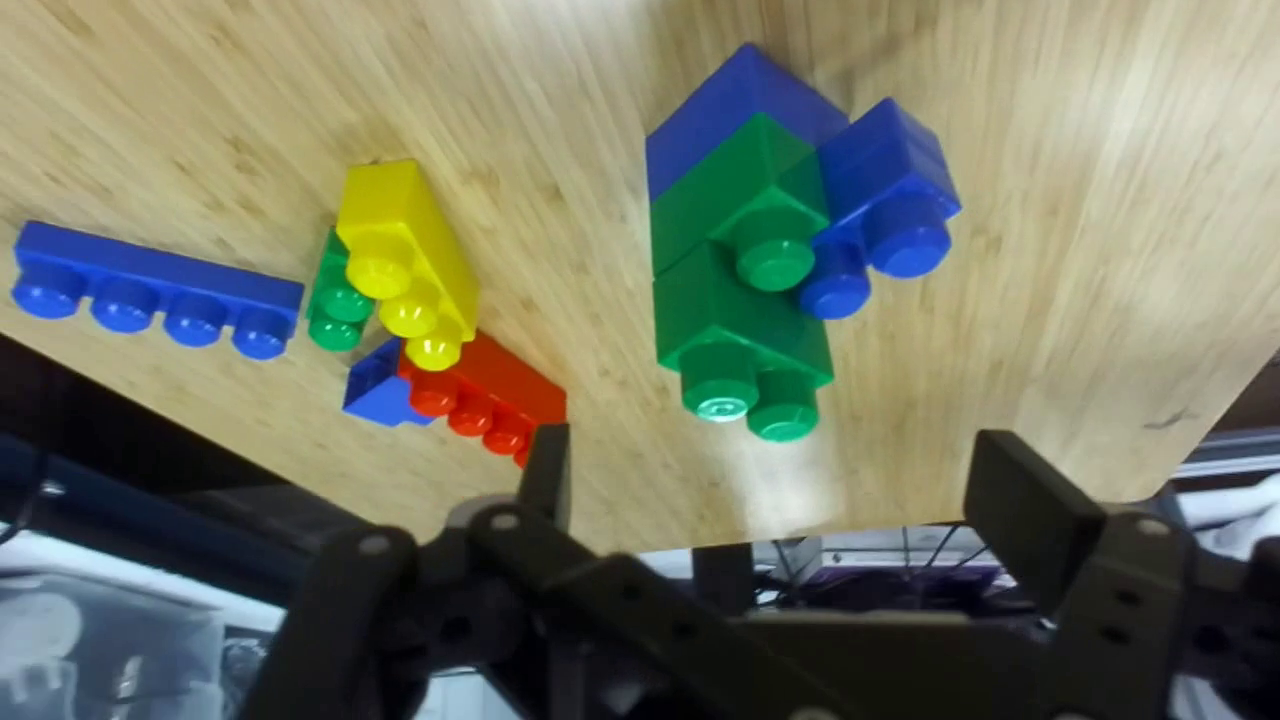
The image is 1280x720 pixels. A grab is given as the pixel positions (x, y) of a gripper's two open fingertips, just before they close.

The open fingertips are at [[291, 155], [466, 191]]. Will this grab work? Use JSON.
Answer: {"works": false, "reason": "misses"}

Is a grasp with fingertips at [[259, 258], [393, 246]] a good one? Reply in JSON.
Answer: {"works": false, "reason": "finger_hits_object"}

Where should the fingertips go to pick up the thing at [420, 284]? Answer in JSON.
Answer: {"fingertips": [[336, 255], [498, 273]]}

